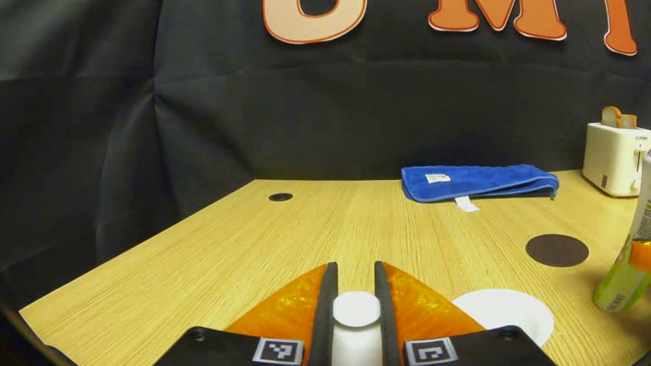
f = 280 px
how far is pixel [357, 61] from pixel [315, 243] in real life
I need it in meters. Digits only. 0.451
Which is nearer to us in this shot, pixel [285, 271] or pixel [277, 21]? pixel [285, 271]
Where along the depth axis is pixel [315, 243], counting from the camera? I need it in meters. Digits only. 0.421
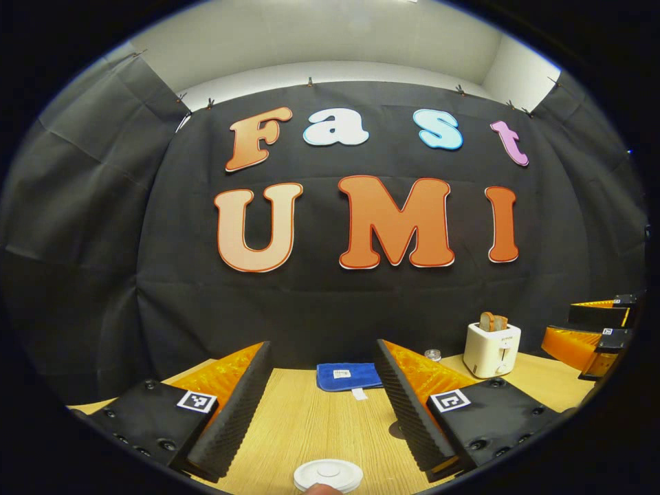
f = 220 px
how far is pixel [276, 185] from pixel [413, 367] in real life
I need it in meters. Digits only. 0.680
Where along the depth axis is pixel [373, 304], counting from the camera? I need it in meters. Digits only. 0.613
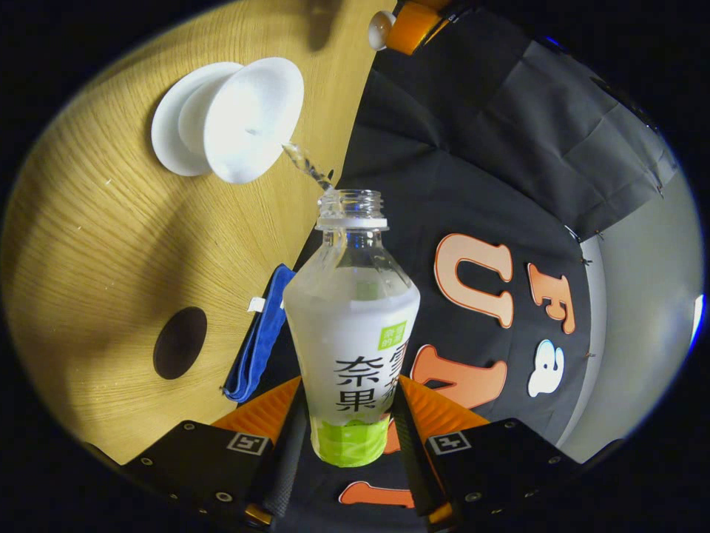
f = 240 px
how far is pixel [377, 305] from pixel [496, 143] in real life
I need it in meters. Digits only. 0.950
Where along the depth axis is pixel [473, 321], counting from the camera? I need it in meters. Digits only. 0.548
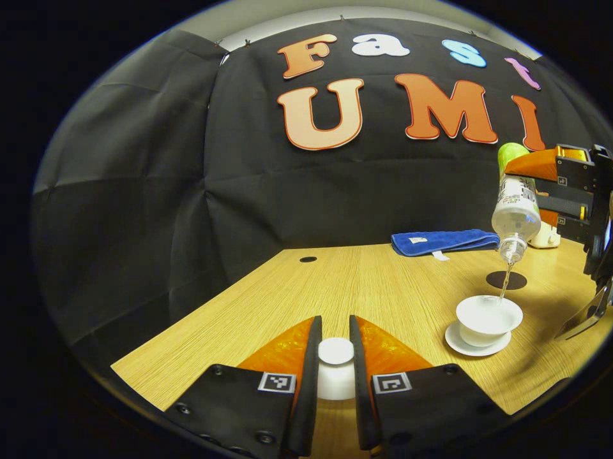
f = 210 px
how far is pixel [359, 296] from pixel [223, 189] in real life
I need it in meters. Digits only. 0.637
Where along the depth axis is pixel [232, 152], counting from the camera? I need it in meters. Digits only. 0.688
